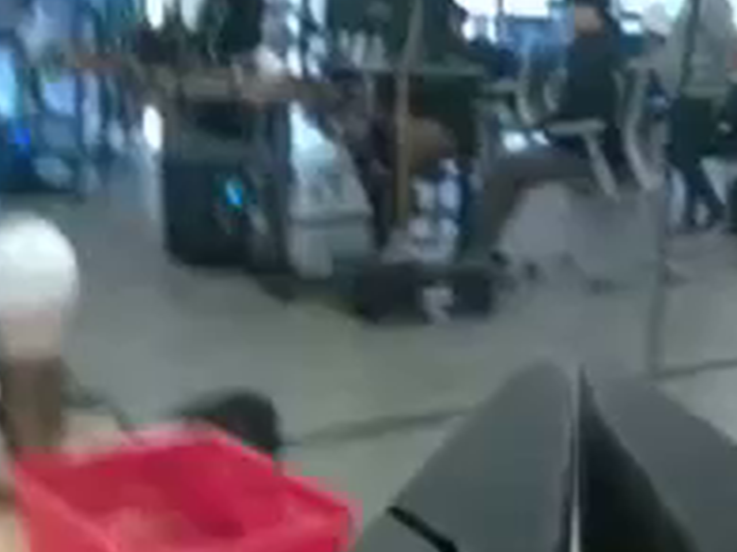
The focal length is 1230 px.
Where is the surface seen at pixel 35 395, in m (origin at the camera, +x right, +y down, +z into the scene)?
(-0.191, 0.068, 0.733)

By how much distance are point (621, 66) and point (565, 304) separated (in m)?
0.99

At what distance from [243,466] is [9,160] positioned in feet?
16.05

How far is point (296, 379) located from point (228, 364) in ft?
0.91

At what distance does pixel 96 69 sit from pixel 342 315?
1.59m

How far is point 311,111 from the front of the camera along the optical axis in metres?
5.07

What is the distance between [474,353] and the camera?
165.61 inches

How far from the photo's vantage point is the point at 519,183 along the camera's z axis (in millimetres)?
4986

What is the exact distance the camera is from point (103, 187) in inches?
211.66

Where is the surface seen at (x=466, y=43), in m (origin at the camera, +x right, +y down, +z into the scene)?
(0.418, -0.976, 5.052)

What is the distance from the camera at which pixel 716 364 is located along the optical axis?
4165mm

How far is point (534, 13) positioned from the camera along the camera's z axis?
5029 millimetres

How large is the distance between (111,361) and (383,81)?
1.67 metres

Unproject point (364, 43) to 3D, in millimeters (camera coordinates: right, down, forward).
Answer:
(-6, -947, 4933)

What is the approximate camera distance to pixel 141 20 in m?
5.23

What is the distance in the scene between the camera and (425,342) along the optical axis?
4356mm

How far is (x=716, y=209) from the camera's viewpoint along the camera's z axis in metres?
5.39
